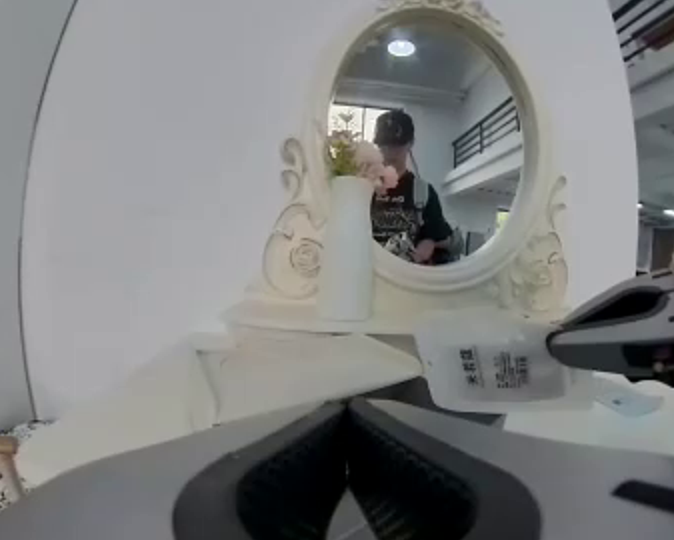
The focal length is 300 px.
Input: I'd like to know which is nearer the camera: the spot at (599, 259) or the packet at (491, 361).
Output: packet at (491, 361)
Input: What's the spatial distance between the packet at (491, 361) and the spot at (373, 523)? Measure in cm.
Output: 17.2
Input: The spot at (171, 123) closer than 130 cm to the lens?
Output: Yes.
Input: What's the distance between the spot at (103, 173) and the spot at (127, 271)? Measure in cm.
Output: 23.5
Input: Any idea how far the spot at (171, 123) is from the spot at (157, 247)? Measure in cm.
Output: 26.8
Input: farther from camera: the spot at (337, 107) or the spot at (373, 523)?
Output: spot at (337, 107)
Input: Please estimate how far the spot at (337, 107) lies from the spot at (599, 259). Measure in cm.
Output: 70.6
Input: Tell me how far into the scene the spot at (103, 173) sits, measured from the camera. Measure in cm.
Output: 57.5
